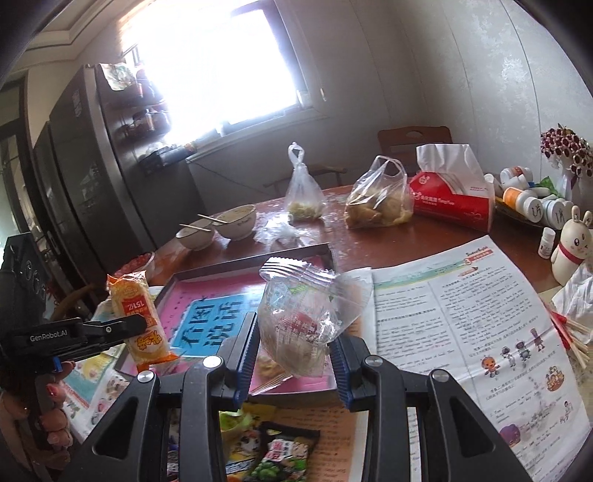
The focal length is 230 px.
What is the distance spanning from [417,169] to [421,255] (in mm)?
905

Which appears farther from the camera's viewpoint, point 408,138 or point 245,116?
point 245,116

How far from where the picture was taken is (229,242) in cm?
55.6

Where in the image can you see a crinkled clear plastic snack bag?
(296, 323)

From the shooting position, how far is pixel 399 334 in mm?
219

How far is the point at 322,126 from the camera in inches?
44.15

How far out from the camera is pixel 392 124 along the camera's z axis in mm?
1054

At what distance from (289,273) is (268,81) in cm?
143.4

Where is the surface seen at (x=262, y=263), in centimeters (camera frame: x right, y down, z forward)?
(-5.2, 0.6, 37.0)

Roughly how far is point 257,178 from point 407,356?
1320mm

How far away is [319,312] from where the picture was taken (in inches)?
3.69

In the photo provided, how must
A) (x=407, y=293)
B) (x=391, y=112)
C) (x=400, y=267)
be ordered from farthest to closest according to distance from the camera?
(x=391, y=112)
(x=400, y=267)
(x=407, y=293)

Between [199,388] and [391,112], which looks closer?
[199,388]

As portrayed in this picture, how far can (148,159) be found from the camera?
0.843m

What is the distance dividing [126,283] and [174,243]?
596 mm

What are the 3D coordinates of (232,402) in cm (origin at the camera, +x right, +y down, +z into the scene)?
(-2.1, 4.8, 6.4)

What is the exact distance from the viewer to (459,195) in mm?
320

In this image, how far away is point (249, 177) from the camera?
132.4 centimetres
